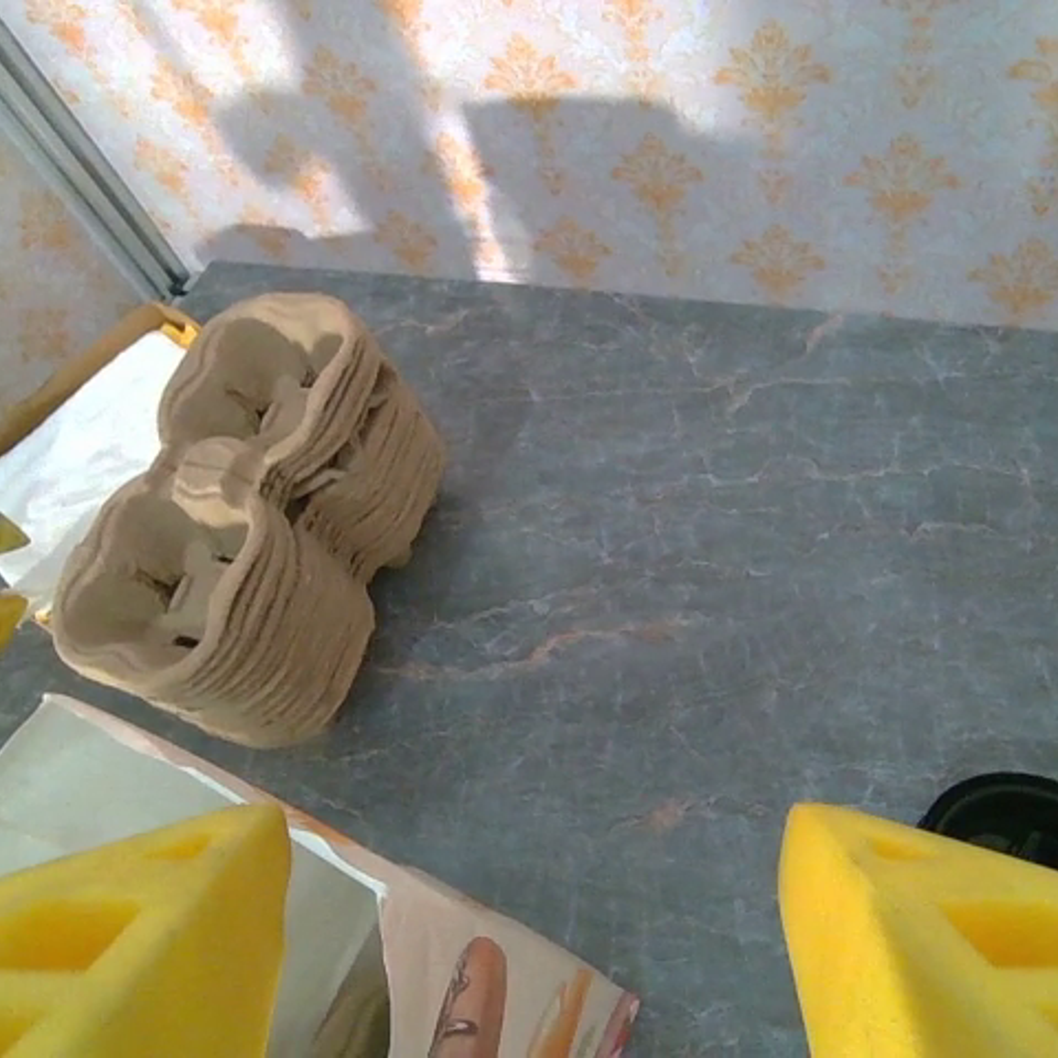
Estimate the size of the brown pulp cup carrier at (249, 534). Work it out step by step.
Real span ≈ 20.6 cm
Opposite edges: (169, 709), (351, 314)
Apparent span = sqrt((351 - 169)^2 + (709 - 314)^2) = 435 px
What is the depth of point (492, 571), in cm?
52.1
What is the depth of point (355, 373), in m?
0.426
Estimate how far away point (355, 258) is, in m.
0.709
